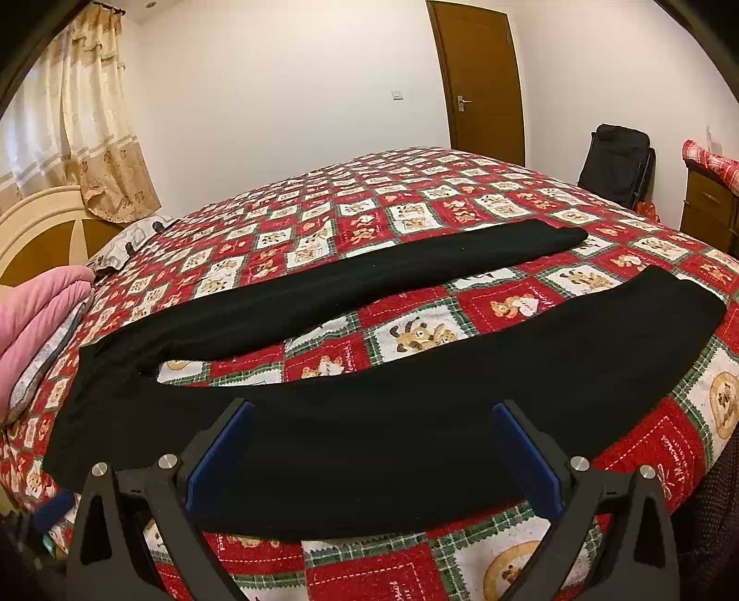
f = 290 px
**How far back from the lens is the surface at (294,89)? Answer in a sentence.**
The surface at (294,89) lies at roughly 62.1 inches from the camera.

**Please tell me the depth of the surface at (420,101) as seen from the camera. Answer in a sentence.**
Looking through the camera, the surface at (420,101) is about 74.0 inches away.

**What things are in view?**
Bed, patterned bedspread, black pants, pink bedding, curtain, door, folded black chair, wooden cabinet, gripper jaws.

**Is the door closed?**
Yes, the door is closed.

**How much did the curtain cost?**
Can't tell from the photo.

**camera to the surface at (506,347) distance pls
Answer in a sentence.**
The camera is separated from the surface at (506,347) by 8.0 inches.

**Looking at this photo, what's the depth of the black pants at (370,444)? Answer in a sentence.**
The distance between the camera and the black pants at (370,444) comes out to 6.8 inches.

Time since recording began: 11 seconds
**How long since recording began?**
11 seconds.

